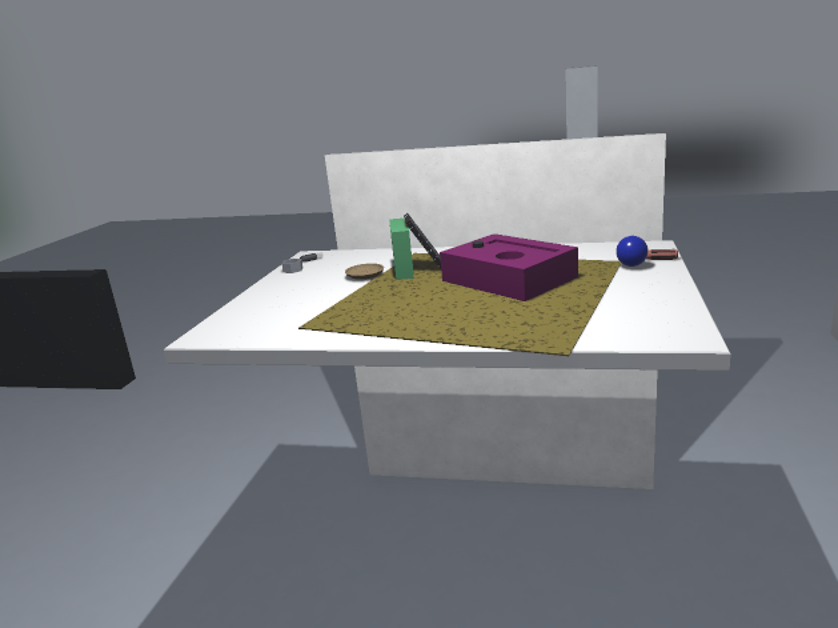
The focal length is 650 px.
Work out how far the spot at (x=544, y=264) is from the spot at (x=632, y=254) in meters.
0.188 m
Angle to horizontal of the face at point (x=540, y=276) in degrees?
90 degrees
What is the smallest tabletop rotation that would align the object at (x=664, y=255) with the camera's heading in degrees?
73 degrees
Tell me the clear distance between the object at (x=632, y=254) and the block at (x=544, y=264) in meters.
0.086 m
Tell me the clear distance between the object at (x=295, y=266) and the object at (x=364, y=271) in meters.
0.122 m
